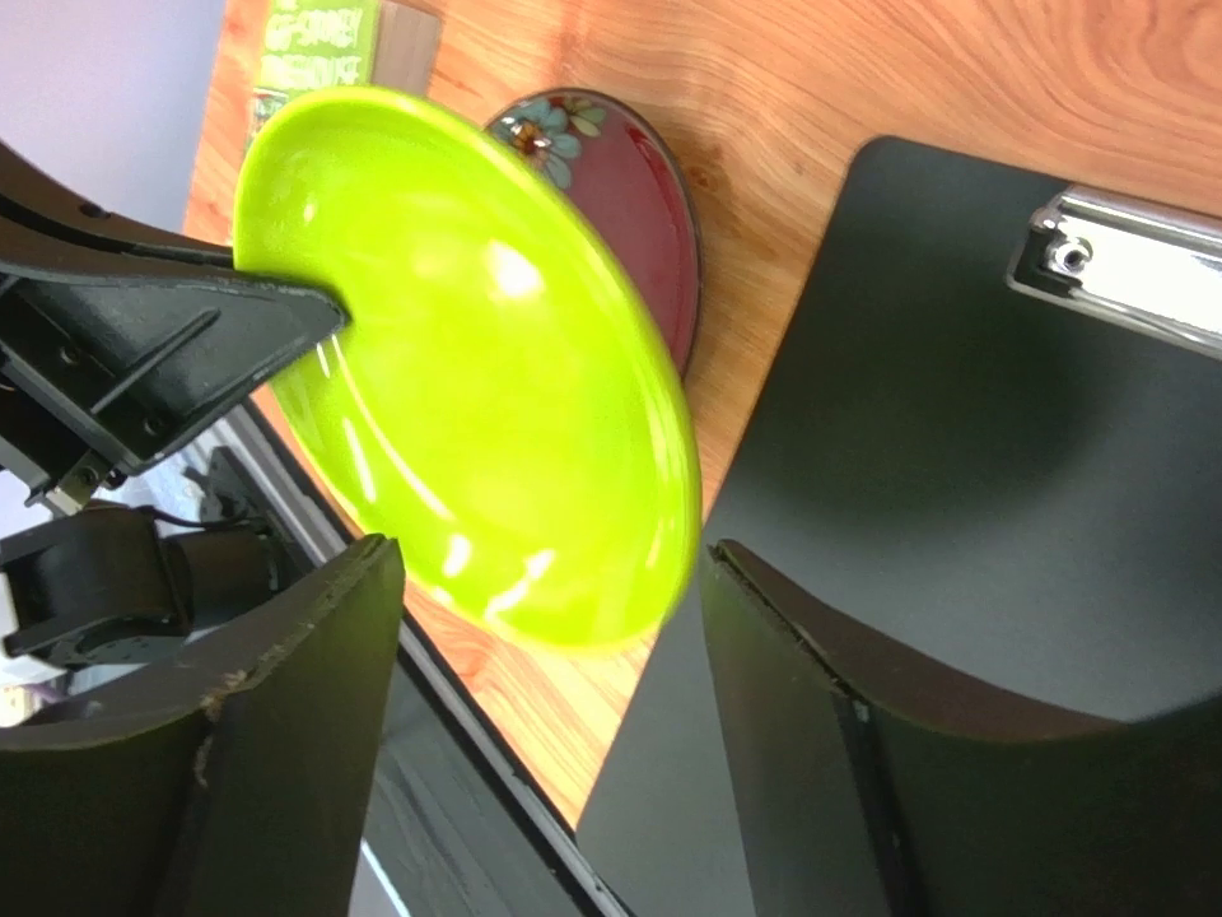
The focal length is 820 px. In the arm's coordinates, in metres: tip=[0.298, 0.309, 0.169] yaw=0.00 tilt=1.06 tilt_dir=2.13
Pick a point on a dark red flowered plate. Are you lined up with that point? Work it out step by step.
Dark red flowered plate: pixel (615, 182)
Where the gripper would land if it went straight down: (664, 529)
Offset right in the image ≈ -0.090 m
Offset up in the image ≈ 0.110 m
Image right, in the arm's axes = (cos(yaw), sin(yaw)) = (cos(0.00), sin(0.00)) = (1.000, 0.000)
Image up, in the arm's axes = (-sin(yaw), cos(yaw)) = (0.000, 1.000)
Move = offset right × image right + offset up × image up = -0.090 × (1.000, 0.000) + 0.110 × (0.000, 1.000) = (-0.090, 0.110) m
Target = tip + move = (0.298, 0.309) + (-0.090, 0.110) = (0.208, 0.419) m
Length of the move = √((-0.090)² + 0.110²) = 0.142 m
Lined up (within 0.02 m)? 0.142 ≥ 0.02, so no
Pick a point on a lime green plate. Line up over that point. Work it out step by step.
Lime green plate: pixel (480, 363)
Where the gripper would land if it went straight down: (664, 529)
Offset right in the image ≈ -0.056 m
Offset up in the image ≈ 0.038 m
Image right, in the arm's axes = (cos(yaw), sin(yaw)) = (cos(0.00), sin(0.00)) = (1.000, 0.000)
Image up, in the arm's axes = (-sin(yaw), cos(yaw)) = (0.000, 1.000)
Move = offset right × image right + offset up × image up = -0.056 × (1.000, 0.000) + 0.038 × (0.000, 1.000) = (-0.056, 0.038) m
Target = tip + move = (0.298, 0.309) + (-0.056, 0.038) = (0.242, 0.347) m
Length of the move = √((-0.056)² + 0.038²) = 0.068 m
Lined up to begin with (within 0.02 m)? 0.068 ≥ 0.02, so no
